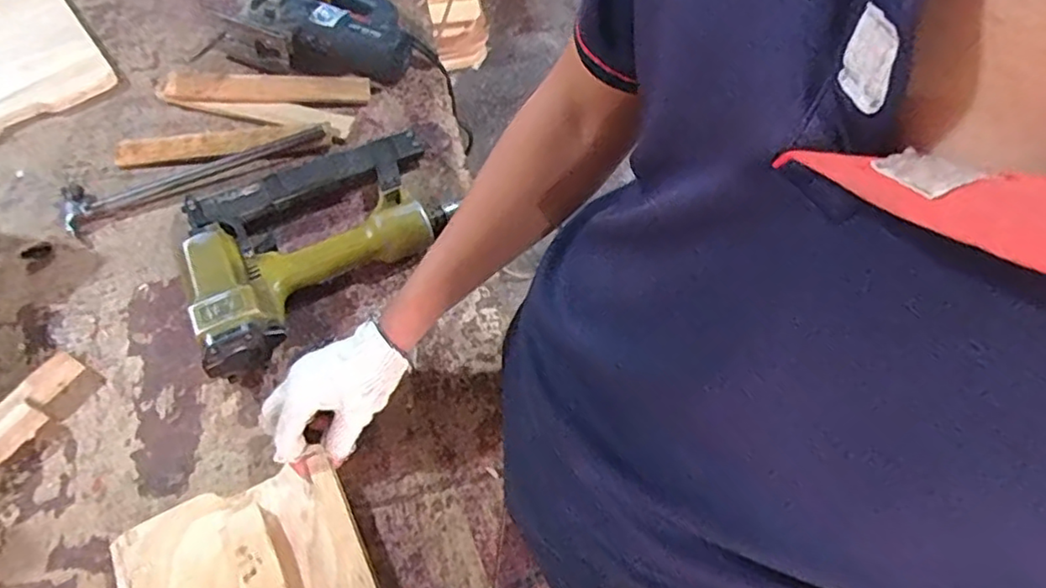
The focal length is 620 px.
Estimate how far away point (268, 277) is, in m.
0.629
